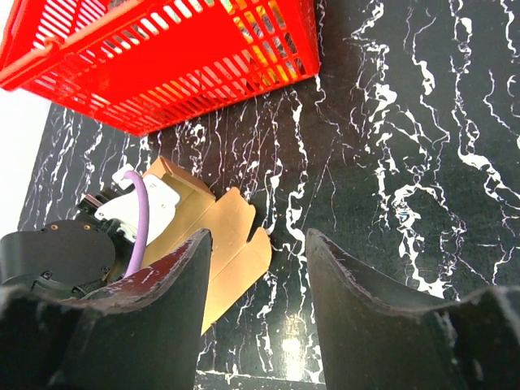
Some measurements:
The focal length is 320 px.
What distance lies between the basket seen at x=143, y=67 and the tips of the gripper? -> ~38.0 cm
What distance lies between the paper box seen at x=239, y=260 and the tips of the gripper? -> ~30.5 cm
